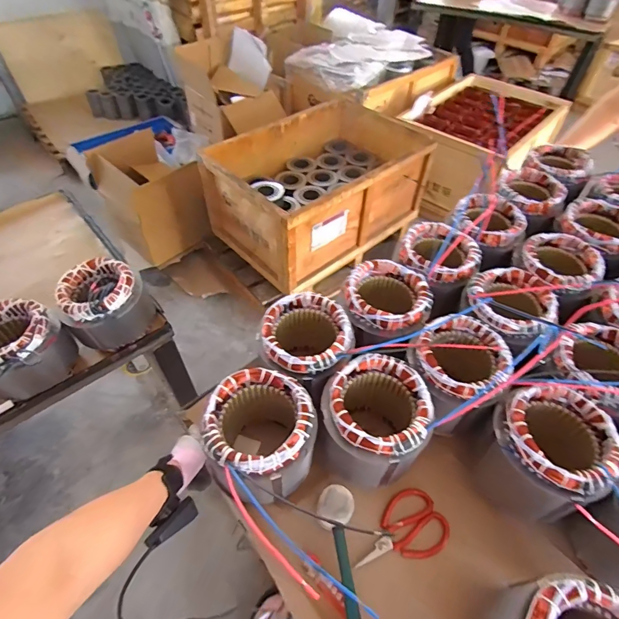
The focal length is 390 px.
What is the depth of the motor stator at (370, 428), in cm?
57.0
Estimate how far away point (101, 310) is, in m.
0.66
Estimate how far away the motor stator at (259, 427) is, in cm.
55.3
